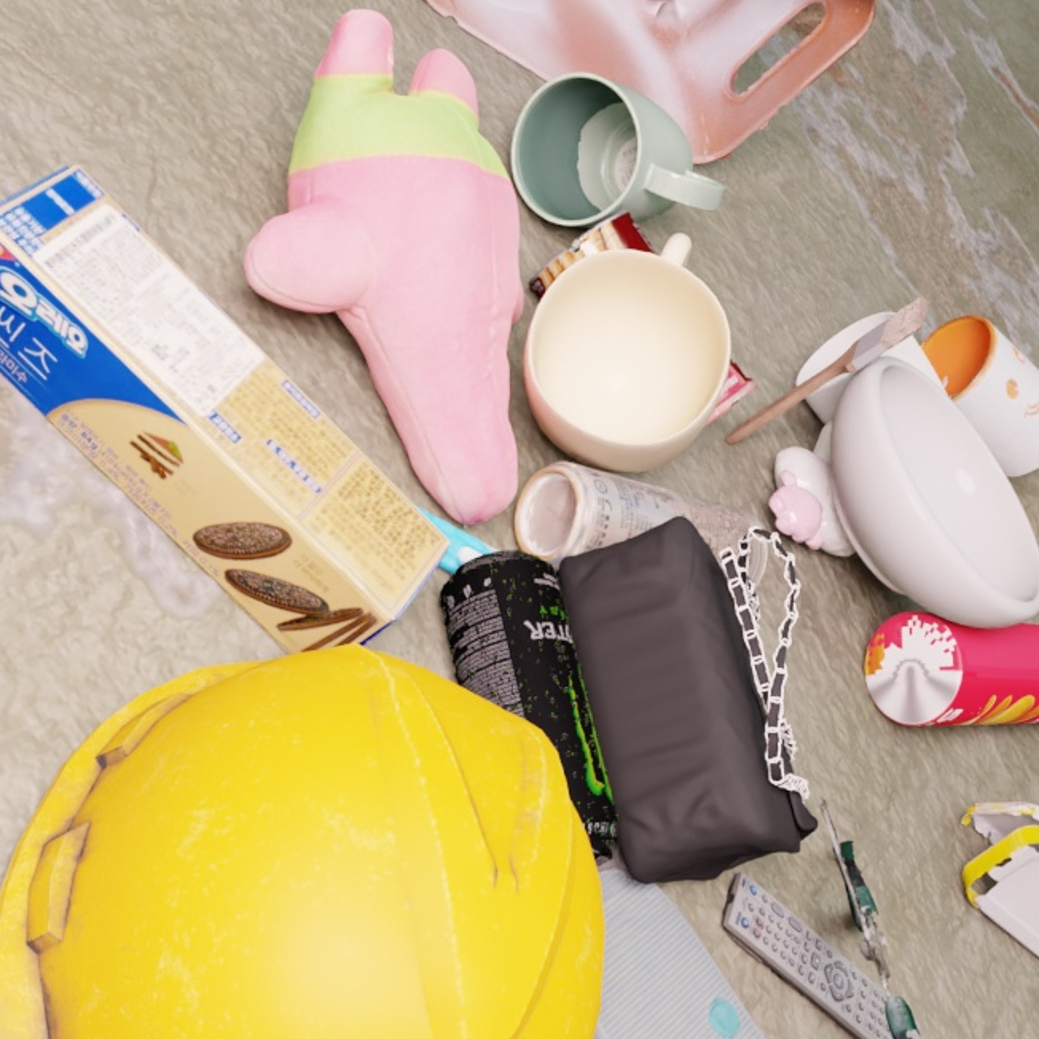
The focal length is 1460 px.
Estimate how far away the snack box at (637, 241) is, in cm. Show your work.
Edge pixels: (570, 244), (733, 407)
Actual size ≈ 12.8 cm
Size in the image = sqrt((733 - 570)^2 + (407 - 244)^2) = 231 px
Depth = focal length * actual size / size in the image = 1460 * 12.8 / 231 = 80.9 cm
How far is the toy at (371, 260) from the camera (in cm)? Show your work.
Edge pixels: (452, 54), (452, 518)
Actual size ≈ 21.8 cm
Size in the image = 518 - 54 = 464 px
Depth = focal length * actual size / size in the image = 1460 * 21.8 / 464 = 68.6 cm
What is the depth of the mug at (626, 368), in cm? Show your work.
Edge pixels: (626, 250), (626, 472)
Actual size ≈ 11.0 cm
Size in the image = 472 - 250 = 222 px
Depth = focal length * actual size / size in the image = 1460 * 11.0 / 222 = 72.3 cm
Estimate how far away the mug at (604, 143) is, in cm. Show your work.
Edge pixels: (513, 183), (722, 185)
Actual size ≈ 12.2 cm
Size in the image = sqrt((722 - 513)^2 + (185 - 183)^2) = 209 px
Depth = focal length * actual size / size in the image = 1460 * 12.2 / 209 = 85.2 cm
